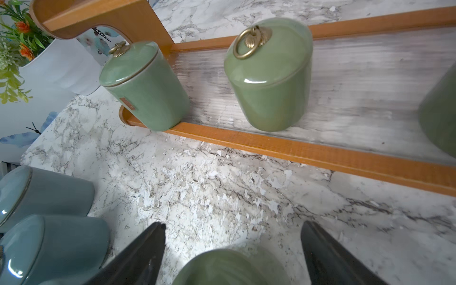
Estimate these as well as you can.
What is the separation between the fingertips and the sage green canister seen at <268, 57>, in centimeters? 11.4 centimeters
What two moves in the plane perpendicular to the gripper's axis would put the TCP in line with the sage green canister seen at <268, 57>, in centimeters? right 2.8 centimeters, then up 8.7 centimeters
